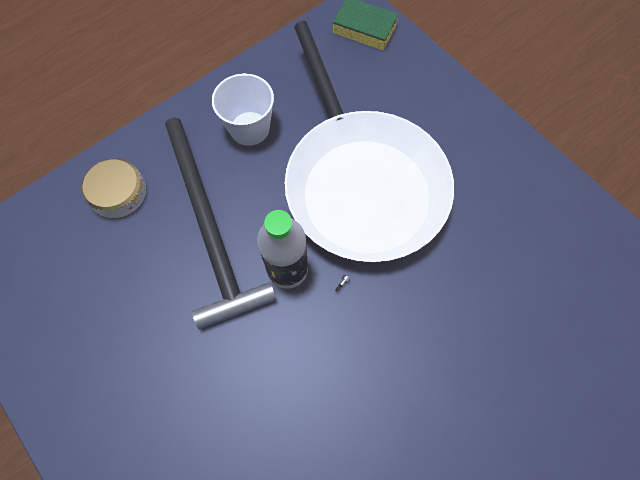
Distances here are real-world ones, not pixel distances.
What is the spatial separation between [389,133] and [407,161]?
51 mm

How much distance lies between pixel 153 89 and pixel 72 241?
0.98 metres

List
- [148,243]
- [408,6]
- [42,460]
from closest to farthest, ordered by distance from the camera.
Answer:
[42,460], [148,243], [408,6]

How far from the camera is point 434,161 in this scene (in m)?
0.73

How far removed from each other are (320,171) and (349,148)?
0.199 feet

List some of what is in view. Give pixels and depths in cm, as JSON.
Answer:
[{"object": "pan", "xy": [366, 178], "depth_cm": 74.8}, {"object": "bottle", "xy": [283, 249], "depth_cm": 56.9}]

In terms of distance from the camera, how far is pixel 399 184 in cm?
74.5

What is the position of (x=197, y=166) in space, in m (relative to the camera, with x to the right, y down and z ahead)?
(-0.189, -0.113, 0.761)

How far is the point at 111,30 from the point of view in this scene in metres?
1.64

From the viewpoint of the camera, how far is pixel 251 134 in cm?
73.5

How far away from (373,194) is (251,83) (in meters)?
0.25

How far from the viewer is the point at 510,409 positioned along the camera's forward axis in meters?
0.63

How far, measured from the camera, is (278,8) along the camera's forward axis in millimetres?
1673

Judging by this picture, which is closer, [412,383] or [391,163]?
[412,383]

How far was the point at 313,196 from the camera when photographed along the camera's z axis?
0.74 metres

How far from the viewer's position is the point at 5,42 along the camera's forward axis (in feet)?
5.32

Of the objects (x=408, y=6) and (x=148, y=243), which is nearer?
(x=148, y=243)

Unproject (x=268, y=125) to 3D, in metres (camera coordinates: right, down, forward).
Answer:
(-0.078, -0.174, 0.751)
